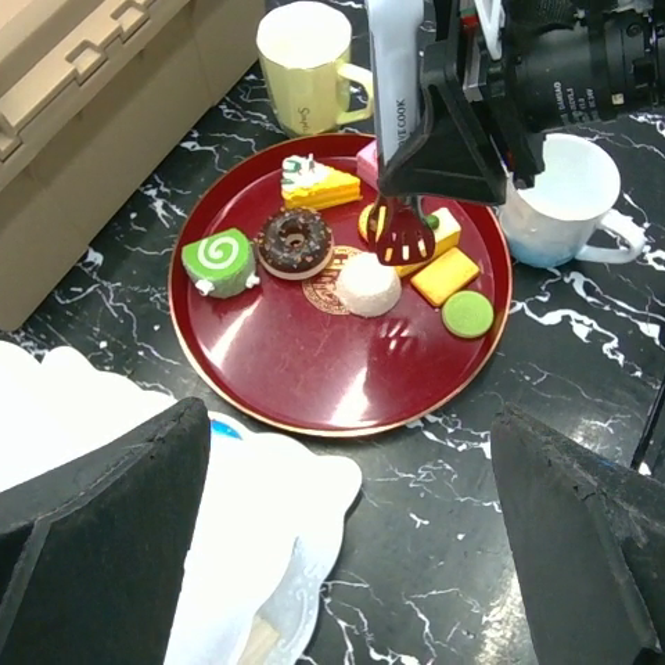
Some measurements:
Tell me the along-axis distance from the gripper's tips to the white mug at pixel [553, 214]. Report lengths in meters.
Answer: Approximately 0.300 m
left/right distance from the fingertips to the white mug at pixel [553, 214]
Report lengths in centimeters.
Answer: 15.9 cm to the right
